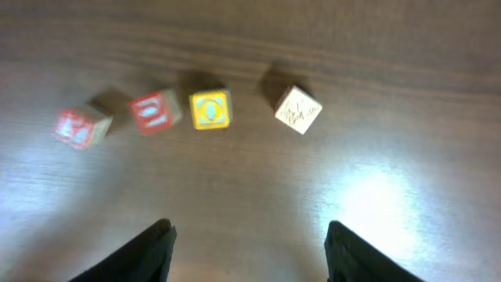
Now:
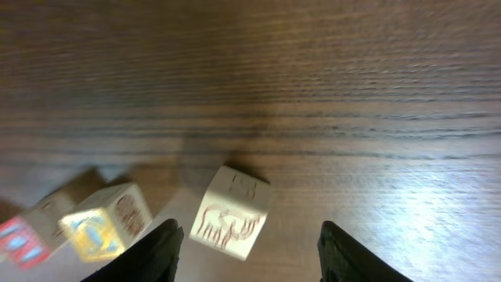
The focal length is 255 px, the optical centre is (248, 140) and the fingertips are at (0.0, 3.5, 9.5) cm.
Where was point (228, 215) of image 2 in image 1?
[302, 104]
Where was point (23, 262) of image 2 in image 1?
[149, 127]
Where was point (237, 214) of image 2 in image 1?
[307, 104]
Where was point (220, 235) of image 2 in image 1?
[293, 116]
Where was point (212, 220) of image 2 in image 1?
[291, 107]
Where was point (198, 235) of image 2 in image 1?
[281, 115]
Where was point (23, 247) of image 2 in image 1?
[153, 116]
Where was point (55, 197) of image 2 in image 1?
[167, 91]
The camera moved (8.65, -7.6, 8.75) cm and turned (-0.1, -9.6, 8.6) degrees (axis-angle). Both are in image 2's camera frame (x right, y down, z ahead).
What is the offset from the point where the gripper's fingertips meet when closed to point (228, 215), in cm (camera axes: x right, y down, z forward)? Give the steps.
Match in image 1: (302, 104)
Lens distortion: small
With the camera's turn undone = (302, 104) rotated by (0.1, 9.6, -8.6) degrees = (342, 90)
Shift in y = 90 − 215 = -125 px
Pixels from centre = 90 − 140 = -50 px
Depth = (focal length × move down − pixels from centre × move ahead) / shift = (255 × (-7.6) − (-50) × 8.75) / (-125) = (-1938 − (-437.5)) / (-125) = -1500.5 / (-125) = 12.0 cm
Right of the camera = (x − centre x) × depth / focal length = (228 − 248) × 12.0 / 255 = -0.9 cm
Down from the camera = (y − centre y) × depth / focal length = (215 − 140) × 12.0 / 255 = 3.5 cm
Offset = (right, down, depth) − fingertips = (-0.9, 3.5, 12.0) − (0.0, 3.5, 9.5) = (-0.9, 0.0, 2.5) cm
Would closing now pinch that exact spot? no
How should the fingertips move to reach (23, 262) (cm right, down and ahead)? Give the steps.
Match in image 1: (149, 127)
Lens distortion: small
With the camera's turn undone = (149, 127) rotated by (0.1, 9.6, -8.6) degrees = (195, 138)
Shift in x = 195 − 23 = 172 px
Pixels from centre = 195 − 248 = -53 px
Depth = (focal length × move right − pixels from centre × move ahead) / shift = (255 × 8.65 − (-53) × 8.75) / 172 = (2205.75 − (-463.75)) / 172 = 2669.5 / 172 = 15.5 cm
Right of the camera = (x − centre x) × depth / focal length = (23 − 248) × 15.5 / 255 = -13.7 cm
Down from the camera = (y − centre y) × depth / focal length = (262 − 140) × 15.5 / 255 = 7.4 cm
Offset = (right, down, depth) − fingertips = (-13.7, 7.4, 15.5) − (0.0, 3.5, 9.5) = (-13.7, 3.9, 6.0) cm
Would closing now pinch that exact spot? no
